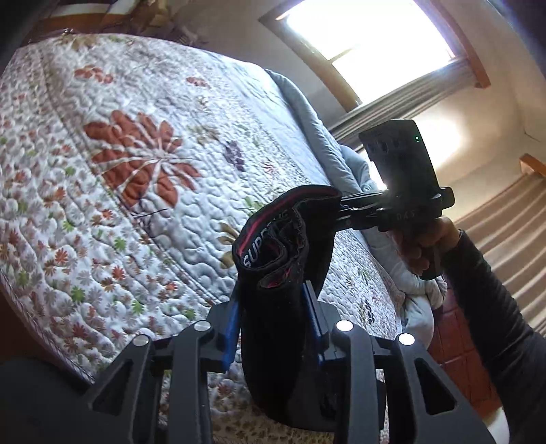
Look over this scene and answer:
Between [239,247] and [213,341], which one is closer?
[213,341]

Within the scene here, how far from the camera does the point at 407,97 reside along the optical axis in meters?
1.344

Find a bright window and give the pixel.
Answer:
(369, 44)

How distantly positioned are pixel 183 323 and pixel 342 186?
1044mm

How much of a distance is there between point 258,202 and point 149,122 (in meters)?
0.249

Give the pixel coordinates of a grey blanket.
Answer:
[317,137]

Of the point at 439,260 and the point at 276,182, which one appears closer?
the point at 439,260

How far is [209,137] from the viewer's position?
35.5cm

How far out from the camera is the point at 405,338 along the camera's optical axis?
62 millimetres

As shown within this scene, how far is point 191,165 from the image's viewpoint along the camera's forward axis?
0.283m

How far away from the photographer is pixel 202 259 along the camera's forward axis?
0.785ft

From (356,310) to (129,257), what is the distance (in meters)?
0.539

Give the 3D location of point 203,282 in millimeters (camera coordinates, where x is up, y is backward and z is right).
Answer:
(-57, -227, -80)

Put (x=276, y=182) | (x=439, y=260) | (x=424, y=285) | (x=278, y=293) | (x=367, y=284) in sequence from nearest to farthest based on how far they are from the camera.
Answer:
(x=278, y=293)
(x=439, y=260)
(x=276, y=182)
(x=367, y=284)
(x=424, y=285)

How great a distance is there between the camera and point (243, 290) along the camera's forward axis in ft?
0.354

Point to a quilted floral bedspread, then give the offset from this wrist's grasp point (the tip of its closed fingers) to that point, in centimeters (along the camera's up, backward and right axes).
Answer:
(137, 191), offset (8.1, -6.7, -15.3)

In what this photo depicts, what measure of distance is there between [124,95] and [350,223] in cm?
36.7

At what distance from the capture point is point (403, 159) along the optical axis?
176 millimetres

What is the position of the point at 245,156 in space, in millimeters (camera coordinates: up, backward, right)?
(169, -443, -60)

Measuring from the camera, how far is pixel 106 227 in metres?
0.155

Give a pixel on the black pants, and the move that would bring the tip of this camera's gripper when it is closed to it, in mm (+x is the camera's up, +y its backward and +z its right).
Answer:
[276,307], offset (-4, 27, 2)
